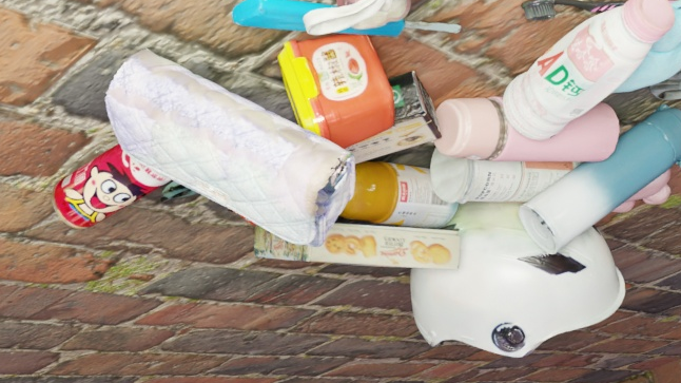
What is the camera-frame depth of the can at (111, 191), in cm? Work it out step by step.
Edges: (60, 216), (146, 167)
Actual span parallel to the image plane ≈ 9.2 cm
Apparent span = √((146 - 60)² + (216 - 167)²) = 99 px
Focal length ≈ 970 px
Distance = focal length × actual span / apparent span = 970 × 9.2 / 99 = 90.1 cm
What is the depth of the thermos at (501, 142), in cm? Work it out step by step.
Edges: (438, 125), (619, 135)
Actual span parallel to the image plane ≈ 18.8 cm
Apparent span = √((619 - 438)² + (135 - 125)²) = 181 px
Distance = focal length × actual span / apparent span = 970 × 18.8 / 181 = 100.8 cm
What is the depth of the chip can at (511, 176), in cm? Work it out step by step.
Edges: (431, 157), (572, 169)
Actual span parallel to the image plane ≈ 15.9 cm
Apparent span = √((572 - 431)² + (169 - 157)²) = 142 px
Distance = focal length × actual span / apparent span = 970 × 15.9 / 142 = 108.6 cm
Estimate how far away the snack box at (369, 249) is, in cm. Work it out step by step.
Edges: (255, 238), (459, 251)
Actual span parallel to the image plane ≈ 23.3 cm
Apparent span = √((459 - 255)² + (251 - 238)²) = 204 px
Distance = focal length × actual span / apparent span = 970 × 23.3 / 204 = 110.8 cm
